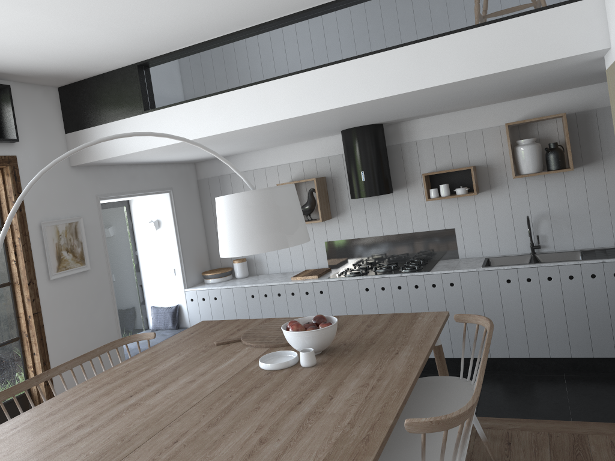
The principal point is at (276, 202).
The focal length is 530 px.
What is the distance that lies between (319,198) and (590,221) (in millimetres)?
2431

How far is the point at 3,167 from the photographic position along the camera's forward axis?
4.08m

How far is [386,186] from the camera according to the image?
505 cm

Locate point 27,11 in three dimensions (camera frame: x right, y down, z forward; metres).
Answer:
(-1.37, -1.05, 2.91)

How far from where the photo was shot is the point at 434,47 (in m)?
3.24

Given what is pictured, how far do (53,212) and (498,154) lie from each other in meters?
3.95

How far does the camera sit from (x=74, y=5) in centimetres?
292

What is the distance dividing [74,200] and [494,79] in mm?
3462

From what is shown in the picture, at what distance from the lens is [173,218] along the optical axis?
230 inches

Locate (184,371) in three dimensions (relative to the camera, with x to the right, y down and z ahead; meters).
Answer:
(-0.51, 0.94, 2.94)

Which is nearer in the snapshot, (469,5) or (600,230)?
(469,5)

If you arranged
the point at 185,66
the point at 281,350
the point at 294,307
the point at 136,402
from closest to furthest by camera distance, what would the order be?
the point at 136,402
the point at 281,350
the point at 185,66
the point at 294,307

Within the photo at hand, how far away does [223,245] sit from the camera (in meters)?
2.50

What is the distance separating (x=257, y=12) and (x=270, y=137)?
1.43m

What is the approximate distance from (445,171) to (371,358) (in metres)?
2.65

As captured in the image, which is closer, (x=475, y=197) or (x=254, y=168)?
(x=475, y=197)

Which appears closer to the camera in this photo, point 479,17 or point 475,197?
point 479,17

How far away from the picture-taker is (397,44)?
3415 mm

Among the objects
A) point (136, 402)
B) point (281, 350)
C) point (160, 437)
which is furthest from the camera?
point (281, 350)

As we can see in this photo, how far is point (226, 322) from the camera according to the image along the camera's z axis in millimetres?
3963

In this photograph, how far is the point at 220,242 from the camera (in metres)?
2.54

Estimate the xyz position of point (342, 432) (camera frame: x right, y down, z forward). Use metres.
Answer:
(0.24, 0.84, 1.94)

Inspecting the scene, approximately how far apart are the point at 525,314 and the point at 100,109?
3914mm
